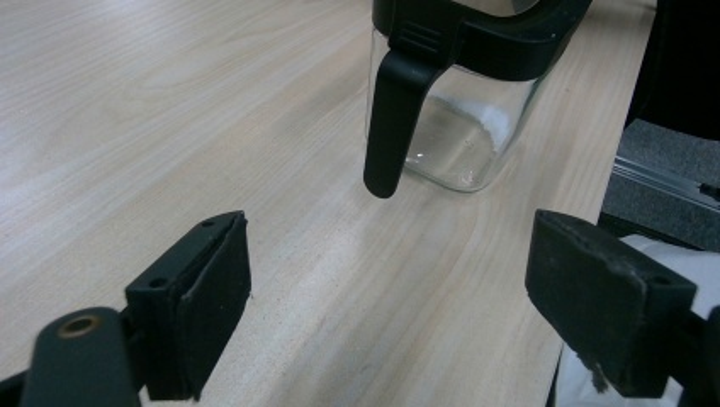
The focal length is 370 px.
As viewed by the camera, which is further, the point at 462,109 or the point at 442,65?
the point at 462,109

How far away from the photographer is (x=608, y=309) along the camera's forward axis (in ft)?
0.23

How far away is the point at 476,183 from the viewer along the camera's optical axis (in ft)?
0.60

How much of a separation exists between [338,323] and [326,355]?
0.50 inches

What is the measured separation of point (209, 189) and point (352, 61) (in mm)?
136

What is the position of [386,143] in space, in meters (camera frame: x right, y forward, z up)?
(0.010, 0.140, 0.023)

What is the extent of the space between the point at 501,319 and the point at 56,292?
0.579 ft

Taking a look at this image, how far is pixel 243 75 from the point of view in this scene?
237 millimetres

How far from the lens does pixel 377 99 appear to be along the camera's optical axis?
0.13 metres

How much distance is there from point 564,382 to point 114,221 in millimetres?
198

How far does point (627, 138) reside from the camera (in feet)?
3.57

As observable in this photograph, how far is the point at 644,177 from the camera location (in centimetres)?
100.2

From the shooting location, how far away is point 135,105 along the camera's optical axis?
21.3cm

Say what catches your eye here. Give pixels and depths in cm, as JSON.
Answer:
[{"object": "jar", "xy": [462, 128], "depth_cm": 15.6}]

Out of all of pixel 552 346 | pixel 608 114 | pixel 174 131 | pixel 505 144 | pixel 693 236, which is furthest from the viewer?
pixel 693 236

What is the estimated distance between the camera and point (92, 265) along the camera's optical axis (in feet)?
0.50

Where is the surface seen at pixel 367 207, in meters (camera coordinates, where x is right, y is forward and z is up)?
(0.004, 0.179, -0.002)

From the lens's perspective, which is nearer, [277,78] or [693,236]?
[277,78]
